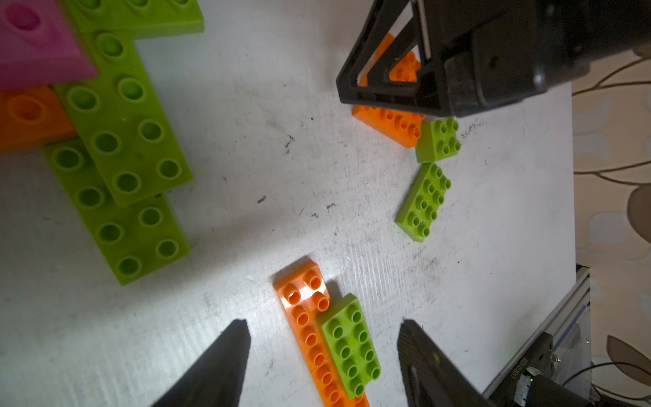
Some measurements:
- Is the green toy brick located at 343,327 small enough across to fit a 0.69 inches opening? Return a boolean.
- false
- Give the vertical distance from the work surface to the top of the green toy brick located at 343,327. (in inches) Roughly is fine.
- 1 inch
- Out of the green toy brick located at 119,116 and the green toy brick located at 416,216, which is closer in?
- the green toy brick located at 119,116
